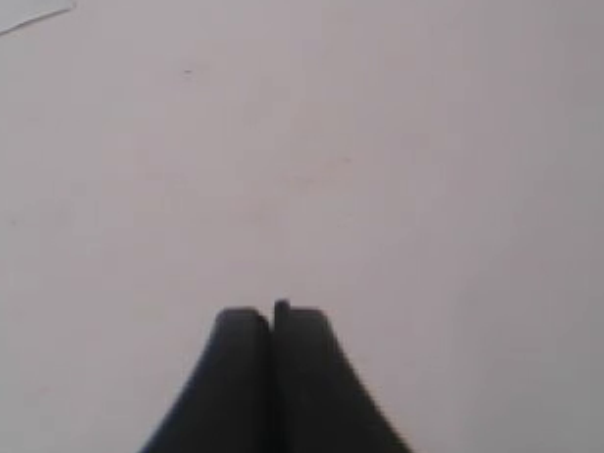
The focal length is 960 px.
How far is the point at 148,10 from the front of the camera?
1.249 feet

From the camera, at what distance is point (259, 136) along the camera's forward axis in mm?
338

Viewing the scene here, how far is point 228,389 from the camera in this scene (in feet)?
0.315

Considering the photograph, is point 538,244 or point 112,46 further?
point 112,46

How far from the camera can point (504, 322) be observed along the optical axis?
0.943ft

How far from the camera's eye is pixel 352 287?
297 mm

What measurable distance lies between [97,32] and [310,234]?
0.432ft

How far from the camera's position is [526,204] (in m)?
0.315

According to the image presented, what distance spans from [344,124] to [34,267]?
11.6cm

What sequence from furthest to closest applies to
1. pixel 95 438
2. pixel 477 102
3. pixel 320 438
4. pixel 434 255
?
1. pixel 477 102
2. pixel 434 255
3. pixel 95 438
4. pixel 320 438

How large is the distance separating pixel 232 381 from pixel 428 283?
205 millimetres

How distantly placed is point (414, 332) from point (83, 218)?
0.114 m

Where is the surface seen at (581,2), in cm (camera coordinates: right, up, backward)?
(10.8, 8.7, -37.4)

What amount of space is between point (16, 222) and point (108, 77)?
72 millimetres

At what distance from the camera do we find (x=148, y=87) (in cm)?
35.5

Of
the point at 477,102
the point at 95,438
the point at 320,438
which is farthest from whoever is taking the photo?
the point at 477,102

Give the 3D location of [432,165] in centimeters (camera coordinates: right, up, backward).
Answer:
(4.4, 2.1, -32.8)

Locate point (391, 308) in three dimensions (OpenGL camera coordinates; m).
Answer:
(0.026, -0.024, -0.292)

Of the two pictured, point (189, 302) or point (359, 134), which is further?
point (359, 134)

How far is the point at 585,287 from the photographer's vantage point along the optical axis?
29.5cm

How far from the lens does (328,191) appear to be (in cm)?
32.2

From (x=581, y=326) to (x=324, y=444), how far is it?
0.703 ft

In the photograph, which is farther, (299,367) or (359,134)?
(359,134)
